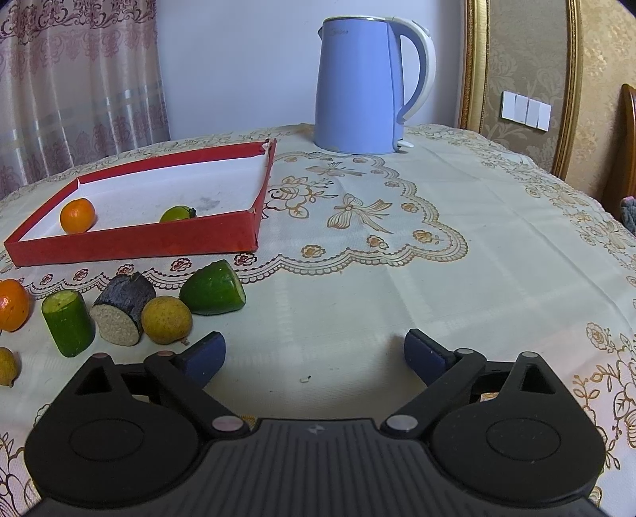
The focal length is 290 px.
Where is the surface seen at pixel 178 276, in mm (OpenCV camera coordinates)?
(-100, 9, 202)

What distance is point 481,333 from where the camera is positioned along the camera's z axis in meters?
0.15

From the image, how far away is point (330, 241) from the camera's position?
0.764 ft

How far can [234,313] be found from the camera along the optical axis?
6.81 inches

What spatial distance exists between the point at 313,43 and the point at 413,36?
0.69 meters

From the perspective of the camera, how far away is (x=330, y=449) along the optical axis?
0.05 meters

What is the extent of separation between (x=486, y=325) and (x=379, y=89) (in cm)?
36.6

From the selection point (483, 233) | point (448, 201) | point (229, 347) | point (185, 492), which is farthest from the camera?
point (448, 201)

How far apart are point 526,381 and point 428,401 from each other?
0.04m

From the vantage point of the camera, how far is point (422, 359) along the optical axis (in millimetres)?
109

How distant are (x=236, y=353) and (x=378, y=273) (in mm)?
108

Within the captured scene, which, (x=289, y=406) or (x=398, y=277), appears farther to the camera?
(x=398, y=277)

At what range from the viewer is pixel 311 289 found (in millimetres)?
190

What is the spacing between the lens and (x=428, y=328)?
16.1cm

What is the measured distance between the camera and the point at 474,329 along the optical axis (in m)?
0.16

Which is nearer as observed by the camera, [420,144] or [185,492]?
[185,492]

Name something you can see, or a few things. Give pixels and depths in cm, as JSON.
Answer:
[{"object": "green fruit", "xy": [178, 214], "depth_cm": 21.1}, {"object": "red box", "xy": [135, 242], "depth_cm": 20.4}, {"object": "tablecloth", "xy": [398, 278], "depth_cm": 19.7}]

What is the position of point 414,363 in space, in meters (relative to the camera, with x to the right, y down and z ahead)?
(0.044, 0.044, 0.121)
